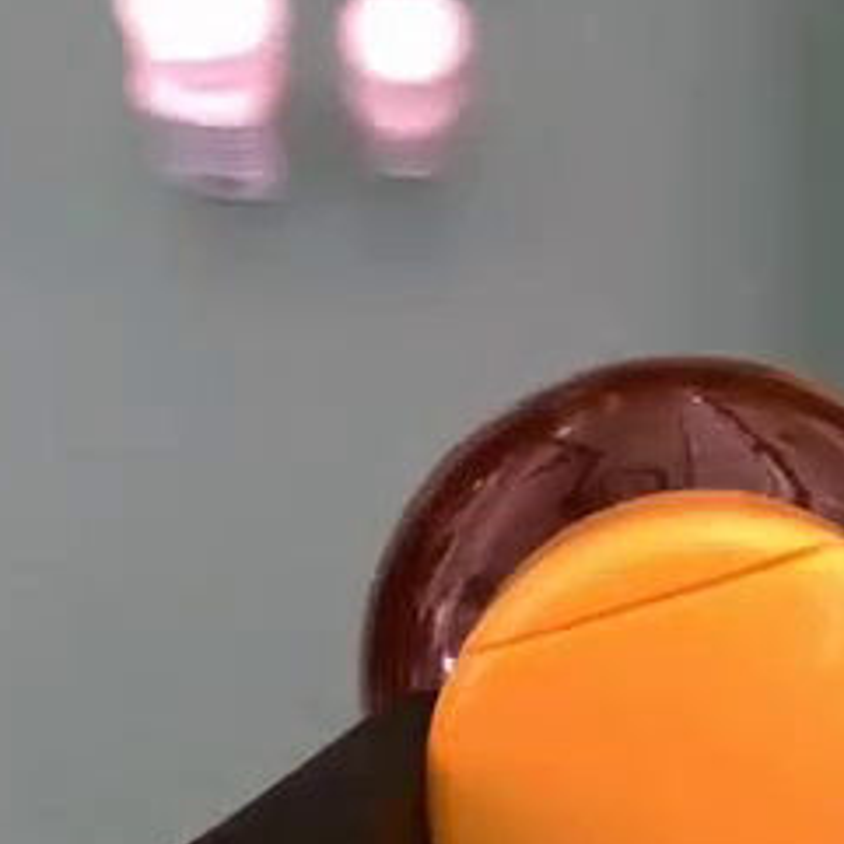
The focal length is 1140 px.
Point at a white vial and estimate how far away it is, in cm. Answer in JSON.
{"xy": [201, 1], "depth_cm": 32.5}
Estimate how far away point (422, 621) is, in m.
0.130
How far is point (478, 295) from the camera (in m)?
0.404
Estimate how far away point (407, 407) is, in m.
0.395
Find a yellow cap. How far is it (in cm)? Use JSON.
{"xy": [716, 740], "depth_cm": 8.6}
